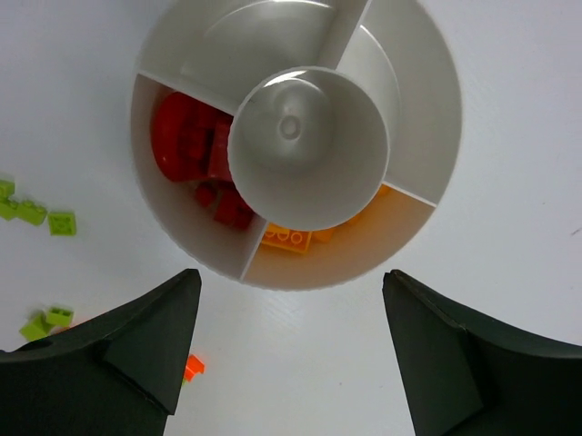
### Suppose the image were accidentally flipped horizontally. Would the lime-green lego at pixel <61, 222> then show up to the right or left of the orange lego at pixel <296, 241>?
right

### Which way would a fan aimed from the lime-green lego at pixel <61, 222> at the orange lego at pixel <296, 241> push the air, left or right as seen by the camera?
right

